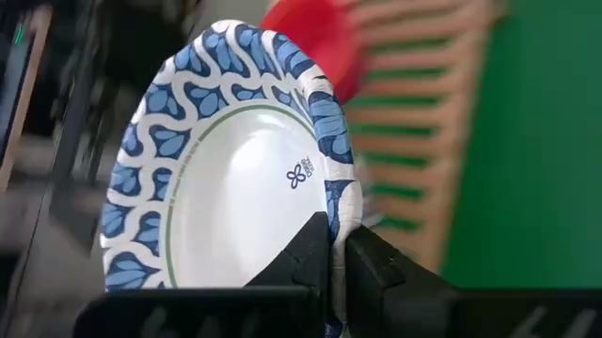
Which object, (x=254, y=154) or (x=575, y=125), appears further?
(x=575, y=125)

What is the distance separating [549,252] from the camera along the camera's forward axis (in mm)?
220

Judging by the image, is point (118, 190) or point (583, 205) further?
point (583, 205)

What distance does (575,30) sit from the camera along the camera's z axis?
23.4 cm

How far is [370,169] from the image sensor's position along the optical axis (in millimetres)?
284

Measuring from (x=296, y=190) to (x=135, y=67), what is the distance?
2543mm

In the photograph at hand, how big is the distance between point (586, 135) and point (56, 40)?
2.984 m

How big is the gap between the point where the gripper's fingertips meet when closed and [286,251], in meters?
0.037

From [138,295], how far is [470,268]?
26.8cm

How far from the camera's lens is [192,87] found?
0.170 m

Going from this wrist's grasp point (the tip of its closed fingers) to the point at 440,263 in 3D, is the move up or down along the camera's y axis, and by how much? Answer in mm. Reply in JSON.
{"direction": "down", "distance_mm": 58}

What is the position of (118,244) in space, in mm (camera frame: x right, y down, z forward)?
(-99, 39, 163)

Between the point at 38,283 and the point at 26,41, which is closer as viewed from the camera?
the point at 26,41

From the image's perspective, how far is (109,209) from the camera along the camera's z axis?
0.544ft

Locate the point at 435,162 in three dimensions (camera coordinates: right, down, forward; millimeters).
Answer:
(109, -7, 251)

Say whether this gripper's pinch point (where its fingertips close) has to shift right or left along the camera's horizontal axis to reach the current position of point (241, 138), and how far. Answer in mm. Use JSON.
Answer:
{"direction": "left", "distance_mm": 45}

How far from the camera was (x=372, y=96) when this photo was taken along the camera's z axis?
11.58 inches

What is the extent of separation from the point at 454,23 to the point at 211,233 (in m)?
0.259

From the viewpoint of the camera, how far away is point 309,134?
5.65 inches

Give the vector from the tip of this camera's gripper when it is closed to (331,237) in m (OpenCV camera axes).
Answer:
(-0.002, 0.000, -0.021)

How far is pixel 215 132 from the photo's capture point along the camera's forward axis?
0.178 meters

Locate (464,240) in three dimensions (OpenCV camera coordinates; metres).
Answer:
(0.132, 0.057, 0.250)

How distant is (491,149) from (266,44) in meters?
0.209

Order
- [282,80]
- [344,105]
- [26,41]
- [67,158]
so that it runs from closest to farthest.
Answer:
[282,80] < [344,105] < [26,41] < [67,158]

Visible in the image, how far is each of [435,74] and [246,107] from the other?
0.593ft

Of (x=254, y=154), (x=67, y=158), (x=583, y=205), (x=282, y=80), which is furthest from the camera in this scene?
(x=67, y=158)

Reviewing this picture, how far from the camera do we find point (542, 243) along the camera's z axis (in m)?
0.223
